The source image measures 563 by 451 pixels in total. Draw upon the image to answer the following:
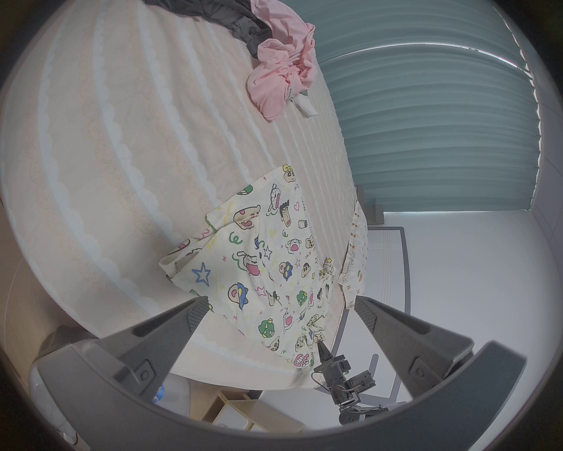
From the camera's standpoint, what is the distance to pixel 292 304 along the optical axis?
0.360 m

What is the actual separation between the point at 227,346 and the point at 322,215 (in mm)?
481

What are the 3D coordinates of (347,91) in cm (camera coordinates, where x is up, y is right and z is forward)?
(114.1, 56.8, 97.1)

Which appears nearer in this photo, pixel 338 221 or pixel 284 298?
pixel 284 298

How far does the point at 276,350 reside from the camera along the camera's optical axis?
0.983 feet

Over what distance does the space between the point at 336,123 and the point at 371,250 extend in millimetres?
1084

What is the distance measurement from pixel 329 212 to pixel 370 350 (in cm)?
87.8

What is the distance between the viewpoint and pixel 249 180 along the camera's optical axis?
0.845ft

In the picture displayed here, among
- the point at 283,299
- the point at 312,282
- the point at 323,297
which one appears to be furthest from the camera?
the point at 323,297

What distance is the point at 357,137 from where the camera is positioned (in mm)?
1225

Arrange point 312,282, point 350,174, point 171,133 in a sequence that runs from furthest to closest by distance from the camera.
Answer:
point 350,174 → point 312,282 → point 171,133

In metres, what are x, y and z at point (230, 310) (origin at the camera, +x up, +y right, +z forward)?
(-0.123, -0.072, 0.196)

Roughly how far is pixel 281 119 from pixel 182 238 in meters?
0.357

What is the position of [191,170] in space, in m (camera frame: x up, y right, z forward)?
(0.071, -0.115, 0.172)

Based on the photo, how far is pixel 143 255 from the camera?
0.125 meters

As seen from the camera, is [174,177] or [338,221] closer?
[174,177]

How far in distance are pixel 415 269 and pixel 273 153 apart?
1.375m

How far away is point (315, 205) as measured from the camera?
0.495 m

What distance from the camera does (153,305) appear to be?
12.7cm

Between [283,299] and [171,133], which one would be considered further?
[283,299]

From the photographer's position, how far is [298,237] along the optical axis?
387 mm

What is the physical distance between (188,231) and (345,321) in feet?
3.655

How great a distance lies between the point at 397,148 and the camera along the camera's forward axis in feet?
3.628
